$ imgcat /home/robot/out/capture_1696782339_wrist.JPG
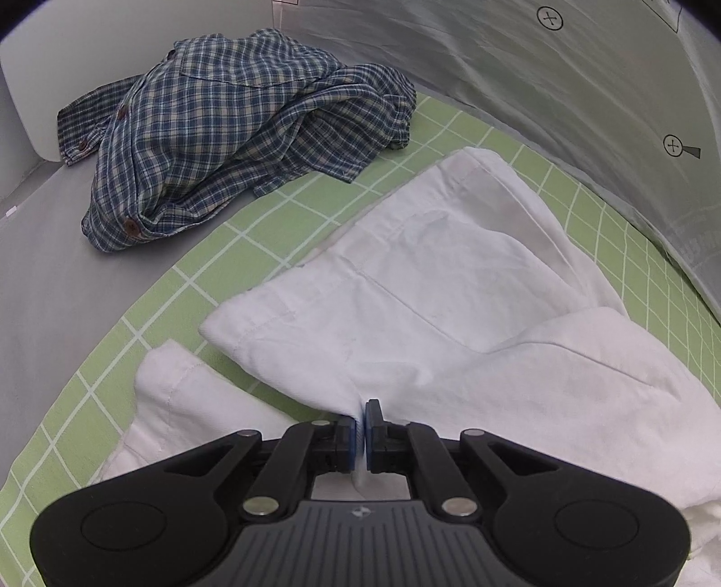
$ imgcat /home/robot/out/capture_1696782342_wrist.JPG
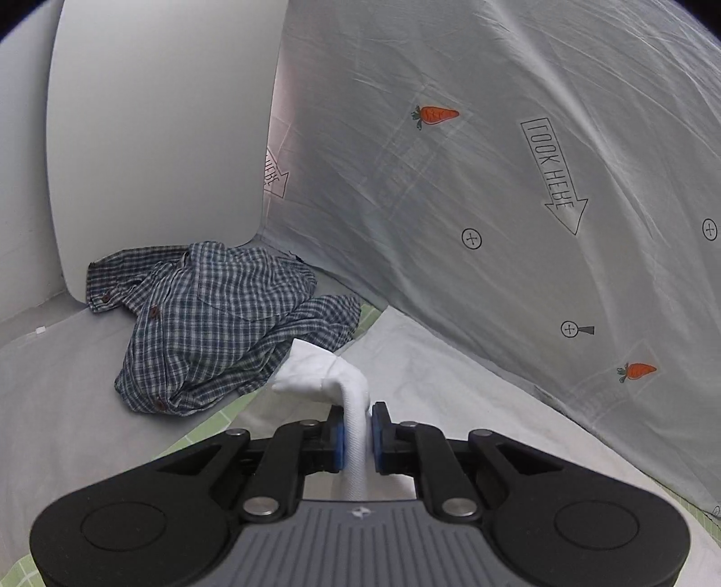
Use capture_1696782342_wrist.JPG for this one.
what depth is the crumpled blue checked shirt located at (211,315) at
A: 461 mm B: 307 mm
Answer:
B
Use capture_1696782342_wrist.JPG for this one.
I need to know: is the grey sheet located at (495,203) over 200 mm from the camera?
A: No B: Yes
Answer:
B
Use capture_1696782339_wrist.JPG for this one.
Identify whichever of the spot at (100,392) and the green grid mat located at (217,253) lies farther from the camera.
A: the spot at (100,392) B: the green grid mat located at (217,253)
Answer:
B
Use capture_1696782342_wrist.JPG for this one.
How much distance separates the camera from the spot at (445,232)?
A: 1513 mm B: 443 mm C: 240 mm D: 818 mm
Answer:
B
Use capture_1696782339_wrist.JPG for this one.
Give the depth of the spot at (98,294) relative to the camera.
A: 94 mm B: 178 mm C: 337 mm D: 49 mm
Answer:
B
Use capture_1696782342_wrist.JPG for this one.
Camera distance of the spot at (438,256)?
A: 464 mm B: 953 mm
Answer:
A
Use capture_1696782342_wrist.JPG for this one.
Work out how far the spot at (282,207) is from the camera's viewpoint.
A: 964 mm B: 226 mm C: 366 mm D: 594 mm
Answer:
D
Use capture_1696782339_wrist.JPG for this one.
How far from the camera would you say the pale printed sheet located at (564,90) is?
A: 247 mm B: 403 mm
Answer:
A
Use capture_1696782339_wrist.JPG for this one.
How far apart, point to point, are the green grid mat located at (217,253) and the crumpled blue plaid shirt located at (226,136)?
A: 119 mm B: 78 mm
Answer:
B
